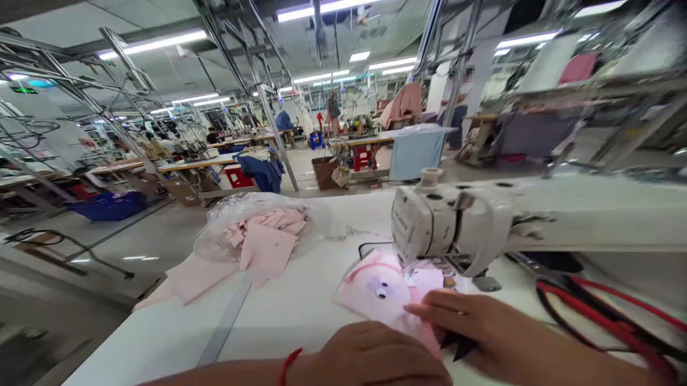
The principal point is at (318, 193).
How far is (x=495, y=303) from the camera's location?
7.08 inches

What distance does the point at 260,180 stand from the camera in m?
1.86

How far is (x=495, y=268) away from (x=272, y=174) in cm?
169.5

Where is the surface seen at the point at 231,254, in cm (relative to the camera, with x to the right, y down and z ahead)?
(-18.9, 17.7, 36.6)

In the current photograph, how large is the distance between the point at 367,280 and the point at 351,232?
0.436ft

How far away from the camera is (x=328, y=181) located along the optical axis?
198.1 cm

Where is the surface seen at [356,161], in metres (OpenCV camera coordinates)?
(0.517, -0.552, 2.228)

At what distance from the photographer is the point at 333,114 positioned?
1396 millimetres

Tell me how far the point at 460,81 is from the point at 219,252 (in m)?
2.32

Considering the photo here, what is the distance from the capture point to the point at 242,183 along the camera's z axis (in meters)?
2.66

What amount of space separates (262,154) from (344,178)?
2.928 feet

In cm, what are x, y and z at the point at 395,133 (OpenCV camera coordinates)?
(75.7, -76.8, 164.0)

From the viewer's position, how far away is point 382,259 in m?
0.30

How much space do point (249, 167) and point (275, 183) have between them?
1.101 ft

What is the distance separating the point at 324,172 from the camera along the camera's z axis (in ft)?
6.43

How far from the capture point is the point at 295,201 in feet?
1.55

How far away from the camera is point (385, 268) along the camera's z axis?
29.0 centimetres
